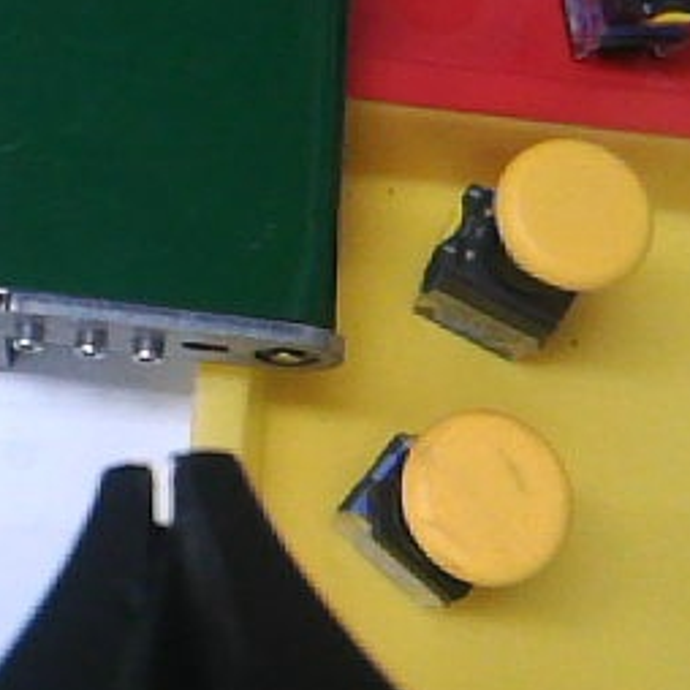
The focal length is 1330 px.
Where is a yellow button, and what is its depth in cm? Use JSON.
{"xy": [484, 487], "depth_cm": 29.7}
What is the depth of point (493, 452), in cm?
29.9
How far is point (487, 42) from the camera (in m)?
0.417
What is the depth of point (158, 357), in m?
0.317
